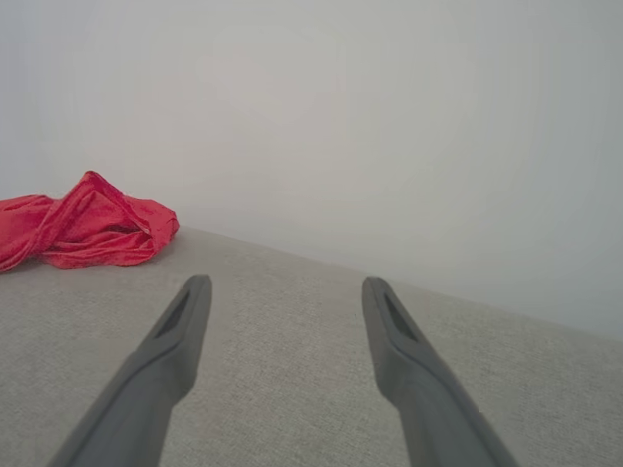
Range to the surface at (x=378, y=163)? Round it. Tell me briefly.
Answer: Along the camera's viewing axis, the surface at (x=378, y=163) is 52 centimetres out.
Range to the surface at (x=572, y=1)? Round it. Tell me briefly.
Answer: Along the camera's viewing axis, the surface at (x=572, y=1) is 38 centimetres out.
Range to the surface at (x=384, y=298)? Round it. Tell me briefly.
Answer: Along the camera's viewing axis, the surface at (x=384, y=298) is 10 centimetres out.
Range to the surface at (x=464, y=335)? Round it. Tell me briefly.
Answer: Along the camera's viewing axis, the surface at (x=464, y=335) is 34 centimetres out.
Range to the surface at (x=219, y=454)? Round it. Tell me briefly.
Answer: Along the camera's viewing axis, the surface at (x=219, y=454) is 23 centimetres out.
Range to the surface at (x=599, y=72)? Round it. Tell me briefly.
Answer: Along the camera's viewing axis, the surface at (x=599, y=72) is 39 centimetres out.
